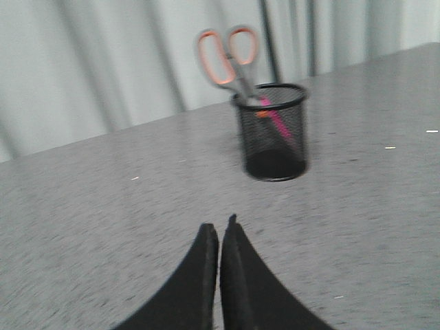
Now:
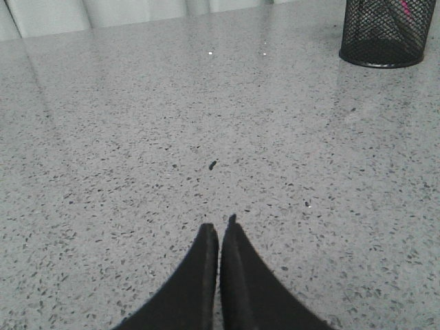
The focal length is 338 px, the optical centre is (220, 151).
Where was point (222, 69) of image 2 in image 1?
[147, 197]
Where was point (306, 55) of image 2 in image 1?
[217, 172]
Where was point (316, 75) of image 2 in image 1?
[227, 195]
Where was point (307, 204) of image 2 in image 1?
out of view
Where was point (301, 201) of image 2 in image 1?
out of view
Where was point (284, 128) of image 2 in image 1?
hidden
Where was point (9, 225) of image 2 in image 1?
out of view
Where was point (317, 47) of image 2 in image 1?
[226, 162]
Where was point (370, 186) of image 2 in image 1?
hidden
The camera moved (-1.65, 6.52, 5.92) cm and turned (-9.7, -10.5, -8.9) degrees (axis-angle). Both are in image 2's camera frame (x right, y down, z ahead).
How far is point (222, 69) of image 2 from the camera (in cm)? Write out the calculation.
Match in image 1: (147, 197)
Lens distortion: small
With the camera's turn undone = (147, 197) rotated by (9.7, 10.5, 8.9) degrees = (209, 132)
Parallax in y = 132 - 69 = 63 px
Pixels from centre = 132 - 151 = -19 px
Depth = (focal length * move down - pixels from centre * move ahead) / parallax = (338 * 6.52 - (-19) * 5.92) / 63 = (2203.76 - (-112.48)) / 63 = 2316.24 / 63 = 36.8 cm
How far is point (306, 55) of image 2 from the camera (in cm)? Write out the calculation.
Match in image 1: (217, 172)
Lens distortion: small
With the camera's turn undone = (217, 172) rotated by (9.7, 10.5, 8.9) degrees = (281, 119)
Parallax in y = 119 - 55 = 64 px
Pixels from centre = 119 - 151 = -32 px
Depth = (focal length * move down - pixels from centre * move ahead) / parallax = (338 * 6.52 - (-32) * 5.92) / 64 = (2203.76 - (-189.44)) / 64 = 2393.2 / 64 = 37.4 cm
